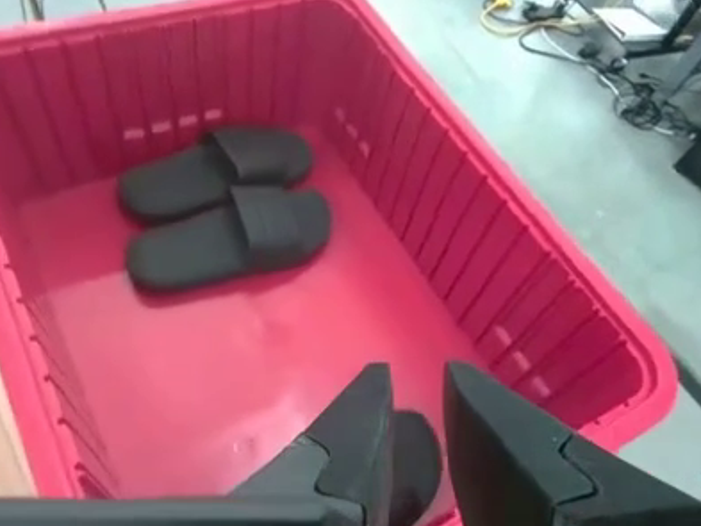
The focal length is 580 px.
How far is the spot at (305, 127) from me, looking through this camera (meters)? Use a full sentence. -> The camera is separated from the spot at (305, 127) by 0.80 m.
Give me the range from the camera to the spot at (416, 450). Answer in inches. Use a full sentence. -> The range from the camera to the spot at (416, 450) is 21 in.
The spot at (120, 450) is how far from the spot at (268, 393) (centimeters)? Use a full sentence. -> In the real scene, the spot at (268, 393) and the spot at (120, 450) are separated by 15 cm, point to point.
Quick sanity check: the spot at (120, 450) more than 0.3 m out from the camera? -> yes
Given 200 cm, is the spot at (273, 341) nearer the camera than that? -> yes
